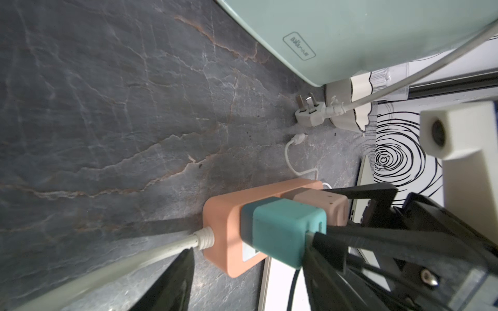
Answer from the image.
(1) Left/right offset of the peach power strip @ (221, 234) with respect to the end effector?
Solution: Left: 1.8 cm.
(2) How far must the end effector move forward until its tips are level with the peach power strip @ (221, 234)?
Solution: 2.1 cm.
